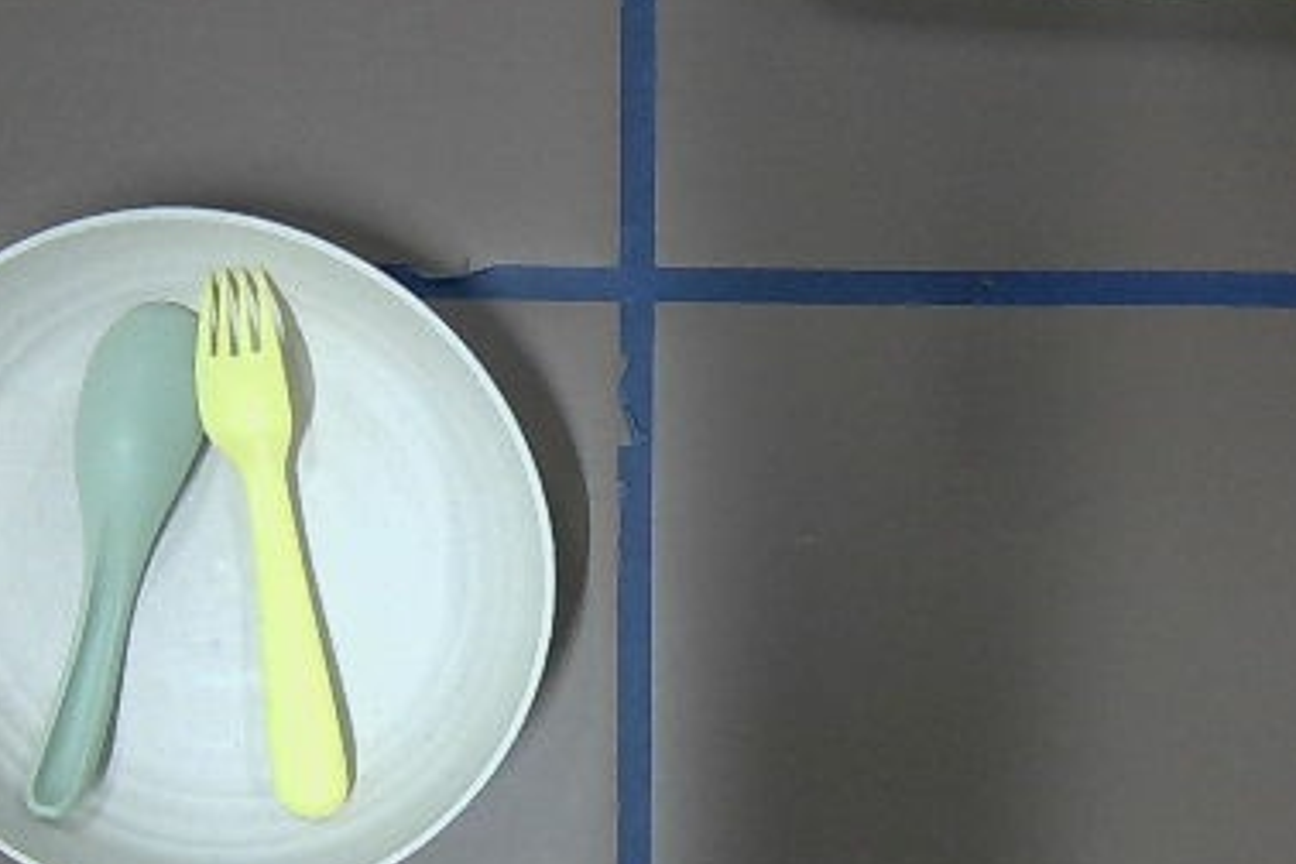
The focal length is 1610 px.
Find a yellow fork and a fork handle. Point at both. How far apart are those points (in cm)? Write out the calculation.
Yellow fork: pixel (241, 378), depth ≈ 44.2 cm
Fork handle: pixel (310, 769), depth ≈ 46.7 cm
Difference across the image ≈ 11.1 cm
Depth difference = 46.7 - 44.2 = 2.5 cm
Total distance = sqrt(difference across the image^2 + depth difference^2) = sqrt(11.1^2 + 2.5^2) = 11.4 cm
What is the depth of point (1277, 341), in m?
0.47
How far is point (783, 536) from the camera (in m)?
0.47
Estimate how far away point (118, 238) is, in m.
0.43
